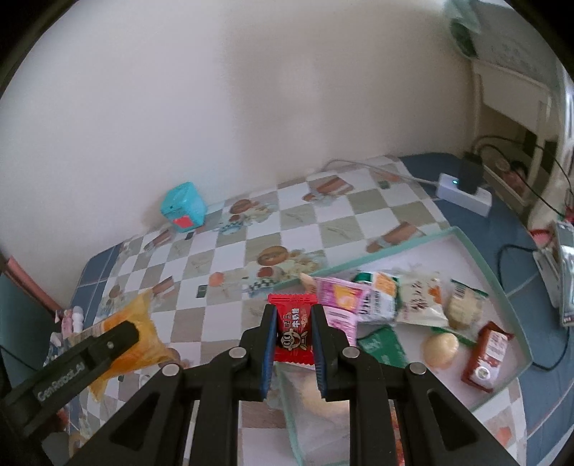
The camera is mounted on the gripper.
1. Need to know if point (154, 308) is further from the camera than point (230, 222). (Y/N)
N
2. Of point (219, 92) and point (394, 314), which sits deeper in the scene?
point (219, 92)
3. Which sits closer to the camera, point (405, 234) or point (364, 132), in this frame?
point (405, 234)
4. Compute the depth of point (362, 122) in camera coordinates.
about 392 mm
